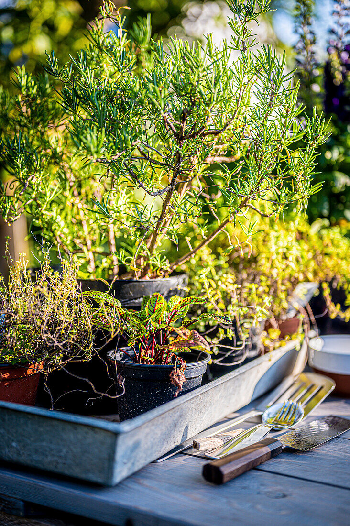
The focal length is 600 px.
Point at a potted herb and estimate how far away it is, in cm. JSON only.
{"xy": [155, 350], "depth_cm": 77.7}
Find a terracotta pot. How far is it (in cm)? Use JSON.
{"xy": [286, 326], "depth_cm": 106.7}
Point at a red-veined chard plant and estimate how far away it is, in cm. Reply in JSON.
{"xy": [156, 328], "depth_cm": 76.3}
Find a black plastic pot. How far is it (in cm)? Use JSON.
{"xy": [139, 288], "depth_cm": 82.9}
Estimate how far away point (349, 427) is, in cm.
80.9
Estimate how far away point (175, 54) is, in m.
0.745
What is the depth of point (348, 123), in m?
1.190
